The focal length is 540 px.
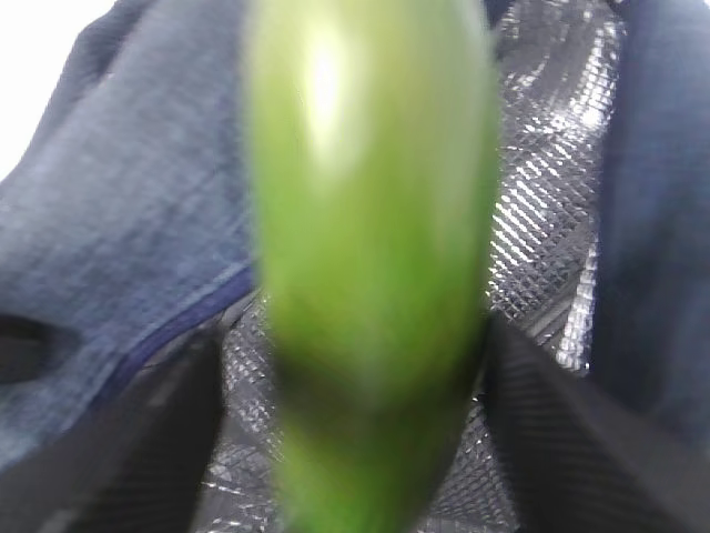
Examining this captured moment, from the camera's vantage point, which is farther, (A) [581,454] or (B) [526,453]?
(B) [526,453]

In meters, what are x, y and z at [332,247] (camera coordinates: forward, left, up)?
(0.085, 0.004, 0.000)

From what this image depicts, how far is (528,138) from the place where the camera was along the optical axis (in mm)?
284

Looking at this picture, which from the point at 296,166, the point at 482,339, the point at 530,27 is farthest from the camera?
the point at 530,27

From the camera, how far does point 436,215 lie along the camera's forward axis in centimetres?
8.6

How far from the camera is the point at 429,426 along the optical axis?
0.10 m

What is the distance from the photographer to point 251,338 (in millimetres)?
323

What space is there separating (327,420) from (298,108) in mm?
55

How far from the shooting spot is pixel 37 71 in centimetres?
45.0

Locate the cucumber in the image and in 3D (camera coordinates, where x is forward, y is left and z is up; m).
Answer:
(372,255), at (0.085, -0.002, -0.002)

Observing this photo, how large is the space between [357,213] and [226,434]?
27.3cm

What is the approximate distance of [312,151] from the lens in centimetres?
8.1

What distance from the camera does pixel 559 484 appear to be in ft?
0.27

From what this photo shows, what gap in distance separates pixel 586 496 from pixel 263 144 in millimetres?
68

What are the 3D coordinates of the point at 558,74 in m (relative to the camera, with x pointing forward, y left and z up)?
(0.283, -0.104, 0.089)

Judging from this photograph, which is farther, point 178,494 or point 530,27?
point 530,27

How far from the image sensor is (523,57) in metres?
0.29
